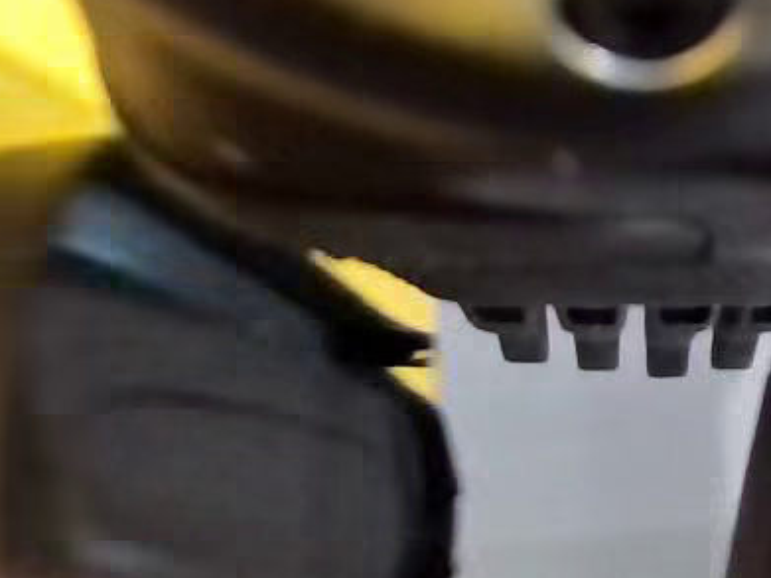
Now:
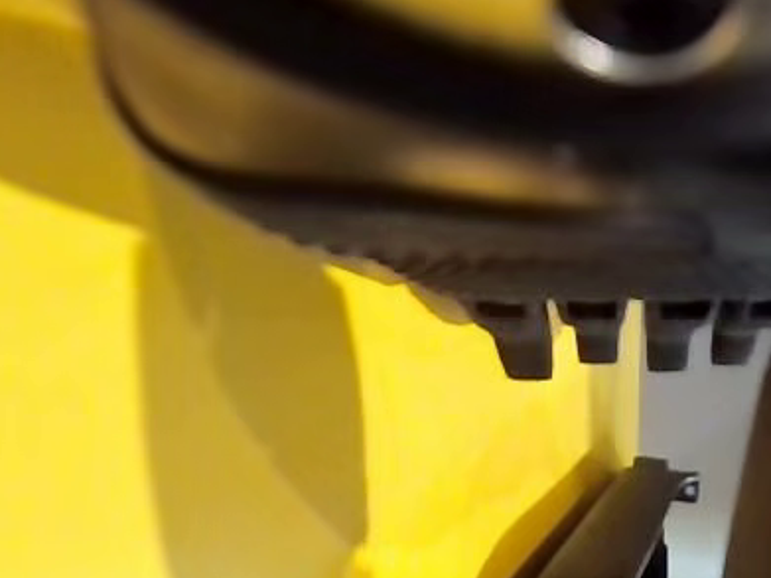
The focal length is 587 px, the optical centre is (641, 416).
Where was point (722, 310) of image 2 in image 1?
on the gripper
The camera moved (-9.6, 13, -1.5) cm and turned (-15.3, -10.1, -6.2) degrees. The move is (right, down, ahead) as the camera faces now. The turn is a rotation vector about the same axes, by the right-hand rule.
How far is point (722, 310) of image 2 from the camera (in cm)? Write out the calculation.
Same point in image 1: it moves with the camera, so can't triangulate
Estimated depth ≈ 10.0 cm
